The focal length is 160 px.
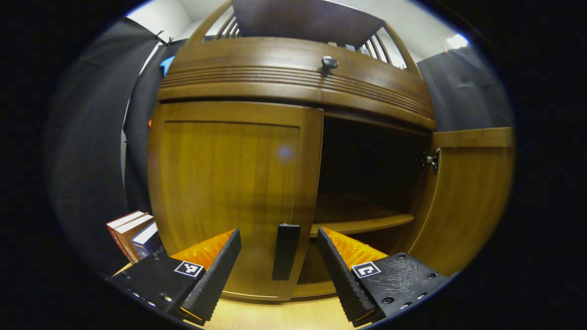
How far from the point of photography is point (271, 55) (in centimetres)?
18.6

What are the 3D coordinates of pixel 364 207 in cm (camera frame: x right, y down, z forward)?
(17.3, 11.7, 34.8)

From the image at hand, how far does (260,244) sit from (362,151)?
1.422 feet

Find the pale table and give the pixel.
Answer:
[276,318]

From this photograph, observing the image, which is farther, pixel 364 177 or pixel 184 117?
pixel 364 177

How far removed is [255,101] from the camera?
0.190 m

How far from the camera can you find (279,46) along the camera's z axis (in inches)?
7.36

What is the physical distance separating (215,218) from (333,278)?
0.188 m

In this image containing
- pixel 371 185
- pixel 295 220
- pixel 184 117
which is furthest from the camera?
pixel 371 185

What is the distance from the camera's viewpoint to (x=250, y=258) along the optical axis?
0.223 m

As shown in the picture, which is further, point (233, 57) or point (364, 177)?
point (364, 177)

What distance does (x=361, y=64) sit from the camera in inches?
8.11

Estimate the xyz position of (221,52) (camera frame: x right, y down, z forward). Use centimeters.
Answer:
(-11.3, -20.4, 17.3)

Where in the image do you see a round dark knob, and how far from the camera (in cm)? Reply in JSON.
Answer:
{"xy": [329, 62], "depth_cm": 18.5}

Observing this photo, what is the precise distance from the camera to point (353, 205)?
36.5 centimetres

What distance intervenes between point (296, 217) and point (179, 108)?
248 millimetres

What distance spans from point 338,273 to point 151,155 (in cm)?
28.1

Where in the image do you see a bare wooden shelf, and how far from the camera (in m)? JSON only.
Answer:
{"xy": [360, 216], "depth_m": 0.291}

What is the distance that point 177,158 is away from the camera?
18.1 centimetres

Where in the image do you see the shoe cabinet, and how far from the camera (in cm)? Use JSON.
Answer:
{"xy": [296, 75], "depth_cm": 19.2}

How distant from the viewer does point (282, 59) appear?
188 mm
